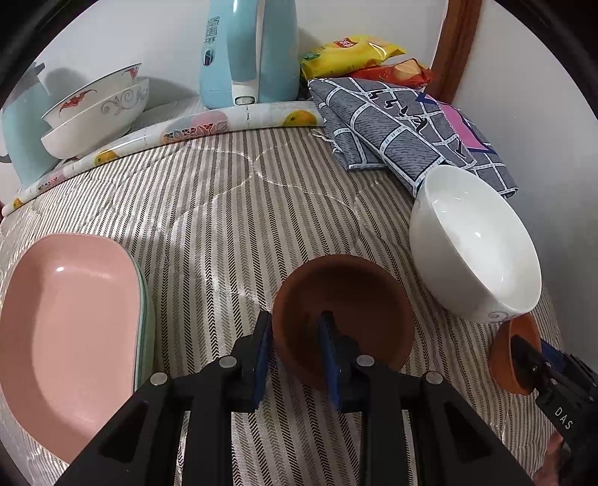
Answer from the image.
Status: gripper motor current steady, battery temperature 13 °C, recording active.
(1) How much larger is the depth of pixel column 407, row 288 than that of pixel column 283, row 383? Round it. Use a full sentence.
Solution: How much farther pixel column 407, row 288 is than pixel column 283, row 383 from the camera: 4 centimeters.
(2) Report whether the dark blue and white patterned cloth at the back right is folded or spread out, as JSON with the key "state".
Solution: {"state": "folded"}
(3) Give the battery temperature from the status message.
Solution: 13 °C
(4) When you look at this photo, can you tell me which of the two, the rolled floral mat seen at column 187, row 127 or pixel column 261, row 450, is positioned farther away from the camera that took it? Use a full sentence.
Solution: Of the rolled floral mat seen at column 187, row 127 and pixel column 261, row 450, the more remote from the camera is the rolled floral mat seen at column 187, row 127.
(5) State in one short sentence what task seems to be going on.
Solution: A gripper seems to be picking up or placing a brown bowl on the table.
(6) How far is the large white bowl seen at column 475, row 243 from pixel column 243, row 251? Round it. Reply in plain English.
Solution: Straight-line distance, the large white bowl seen at column 475, row 243 to pixel column 243, row 251: 19 centimeters.
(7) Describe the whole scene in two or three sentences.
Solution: Black gripper jaws reach over a striped, quilted cloth toward a brown bowl, with a pink tray on the left and a white bowl on the right. Along the back are stacked white bowls, a light blue appliance, a rolled patterned mat, folded cloth and some snack packets. Another gripper is holding a small brown bowl at the right edge.
(8) what depth is the large white bowl seen at column 475, row 243 at
Round it. Use a full sentence.
Solution: Seen from the camera, the large white bowl seen at column 475, row 243 lies at a depth of 15 centimeters.
